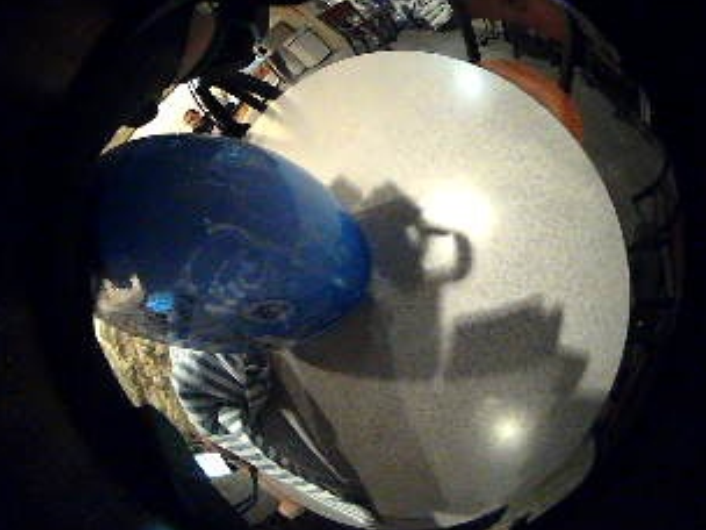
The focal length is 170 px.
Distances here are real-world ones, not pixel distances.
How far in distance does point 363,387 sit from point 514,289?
7.9 centimetres

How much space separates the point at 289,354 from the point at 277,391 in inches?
1.88

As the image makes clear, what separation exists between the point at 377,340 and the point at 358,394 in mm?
34

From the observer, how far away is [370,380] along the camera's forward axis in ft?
0.250

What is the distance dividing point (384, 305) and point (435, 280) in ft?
0.082

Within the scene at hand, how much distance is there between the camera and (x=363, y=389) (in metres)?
0.078

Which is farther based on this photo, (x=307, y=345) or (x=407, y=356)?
(x=307, y=345)

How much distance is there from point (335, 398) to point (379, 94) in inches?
7.77

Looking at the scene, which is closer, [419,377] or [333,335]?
[419,377]

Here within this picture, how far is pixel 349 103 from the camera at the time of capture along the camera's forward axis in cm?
10.2

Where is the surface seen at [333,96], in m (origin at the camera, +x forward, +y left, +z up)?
(0.118, 0.022, 0.155)

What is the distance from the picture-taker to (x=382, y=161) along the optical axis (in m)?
0.081

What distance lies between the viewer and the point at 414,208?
2.74 inches

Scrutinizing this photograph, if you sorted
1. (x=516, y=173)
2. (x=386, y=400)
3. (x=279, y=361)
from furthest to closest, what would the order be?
1. (x=279, y=361)
2. (x=386, y=400)
3. (x=516, y=173)

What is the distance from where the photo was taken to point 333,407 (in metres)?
0.088

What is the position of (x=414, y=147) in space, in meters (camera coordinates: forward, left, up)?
(0.070, -0.029, 0.056)

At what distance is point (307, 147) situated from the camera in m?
0.127

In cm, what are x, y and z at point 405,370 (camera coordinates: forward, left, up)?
(6.7, -2.2, -4.6)

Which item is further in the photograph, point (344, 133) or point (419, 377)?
point (344, 133)

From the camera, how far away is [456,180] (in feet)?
0.192

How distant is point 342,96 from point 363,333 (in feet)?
0.590

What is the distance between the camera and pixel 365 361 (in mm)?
79

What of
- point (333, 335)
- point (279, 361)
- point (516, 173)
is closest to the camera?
point (516, 173)
